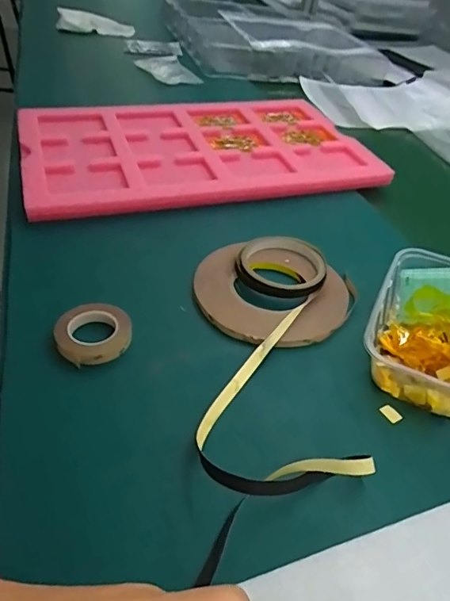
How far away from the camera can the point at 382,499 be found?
31.9cm

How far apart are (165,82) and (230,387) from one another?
721 millimetres

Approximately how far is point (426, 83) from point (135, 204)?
831 millimetres

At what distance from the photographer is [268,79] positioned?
0.988 metres

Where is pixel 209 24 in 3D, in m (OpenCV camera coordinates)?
(-0.034, -0.614, 1.044)

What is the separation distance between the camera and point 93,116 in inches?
29.01

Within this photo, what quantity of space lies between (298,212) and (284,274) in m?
0.160

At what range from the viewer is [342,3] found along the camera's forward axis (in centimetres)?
144.6

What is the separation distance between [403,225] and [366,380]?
0.358m

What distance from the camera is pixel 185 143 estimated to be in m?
0.691

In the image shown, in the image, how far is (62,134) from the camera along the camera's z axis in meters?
0.713

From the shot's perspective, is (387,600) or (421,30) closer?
(387,600)

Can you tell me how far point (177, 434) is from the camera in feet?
1.143

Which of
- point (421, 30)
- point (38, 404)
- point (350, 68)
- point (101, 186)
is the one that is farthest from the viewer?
point (421, 30)

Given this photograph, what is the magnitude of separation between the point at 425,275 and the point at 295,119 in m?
0.455

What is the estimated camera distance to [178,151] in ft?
2.213

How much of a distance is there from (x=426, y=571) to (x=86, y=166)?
0.575 meters

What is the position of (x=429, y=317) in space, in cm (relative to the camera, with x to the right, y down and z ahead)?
(18.5, 1.5, 42.5)

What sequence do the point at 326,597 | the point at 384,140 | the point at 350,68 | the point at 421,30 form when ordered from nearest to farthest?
1. the point at 326,597
2. the point at 384,140
3. the point at 350,68
4. the point at 421,30

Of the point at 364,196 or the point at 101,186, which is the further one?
the point at 364,196

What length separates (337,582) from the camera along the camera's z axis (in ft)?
0.899

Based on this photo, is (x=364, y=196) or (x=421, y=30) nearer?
(x=364, y=196)

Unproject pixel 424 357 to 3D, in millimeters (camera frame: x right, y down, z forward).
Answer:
(167, 48, 393)
